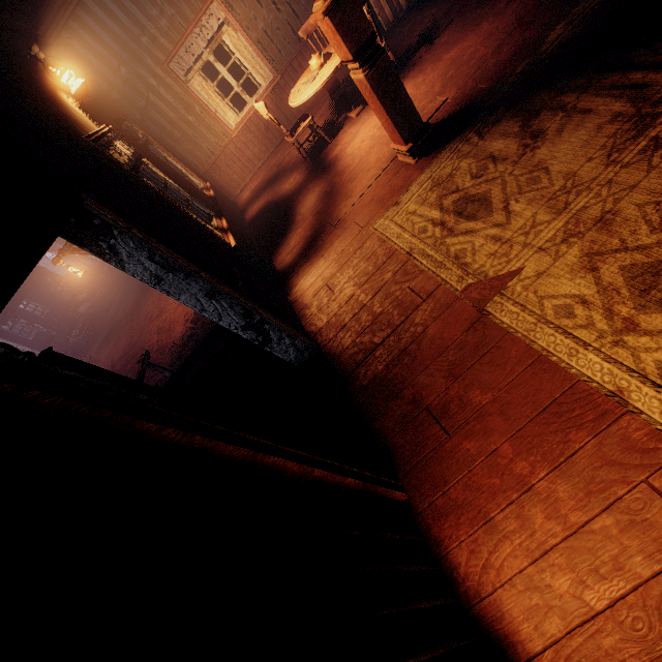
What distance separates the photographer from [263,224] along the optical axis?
19.6ft

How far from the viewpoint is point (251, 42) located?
6.52 meters

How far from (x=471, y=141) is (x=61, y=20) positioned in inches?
277

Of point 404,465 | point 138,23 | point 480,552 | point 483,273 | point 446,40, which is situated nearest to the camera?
point 480,552

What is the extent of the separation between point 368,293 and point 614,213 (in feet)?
6.24

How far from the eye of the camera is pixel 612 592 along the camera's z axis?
142cm

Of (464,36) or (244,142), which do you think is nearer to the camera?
(464,36)

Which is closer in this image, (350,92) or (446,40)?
(446,40)

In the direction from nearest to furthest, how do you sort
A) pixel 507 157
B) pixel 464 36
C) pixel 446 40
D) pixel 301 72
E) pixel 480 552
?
pixel 480 552 < pixel 507 157 < pixel 464 36 < pixel 446 40 < pixel 301 72

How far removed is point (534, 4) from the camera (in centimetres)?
373

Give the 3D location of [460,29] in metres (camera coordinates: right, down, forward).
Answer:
(1.79, -4.16, 4.57)

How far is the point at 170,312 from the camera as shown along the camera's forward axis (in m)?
10.4

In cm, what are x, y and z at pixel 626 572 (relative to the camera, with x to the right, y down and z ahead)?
(127, 104, 142)

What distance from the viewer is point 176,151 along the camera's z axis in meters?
7.09

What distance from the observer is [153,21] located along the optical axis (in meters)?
5.93

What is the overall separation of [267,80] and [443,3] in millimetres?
3531

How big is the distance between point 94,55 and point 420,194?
6.68 metres

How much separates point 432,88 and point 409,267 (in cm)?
291

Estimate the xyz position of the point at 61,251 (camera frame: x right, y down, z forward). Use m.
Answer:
(-6.69, -1.96, 8.22)

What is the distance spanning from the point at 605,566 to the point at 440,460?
86 centimetres

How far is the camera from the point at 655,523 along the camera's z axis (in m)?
1.43

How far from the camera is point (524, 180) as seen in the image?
2668 millimetres

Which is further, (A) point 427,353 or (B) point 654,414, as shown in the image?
(A) point 427,353
